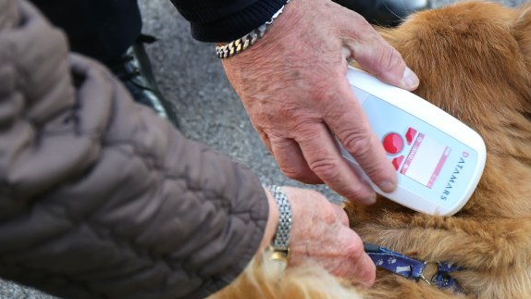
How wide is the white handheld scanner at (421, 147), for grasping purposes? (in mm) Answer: 77 millimetres
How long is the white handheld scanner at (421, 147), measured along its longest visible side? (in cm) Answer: 12.9 centimetres
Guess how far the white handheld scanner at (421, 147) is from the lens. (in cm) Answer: 76.9 centimetres
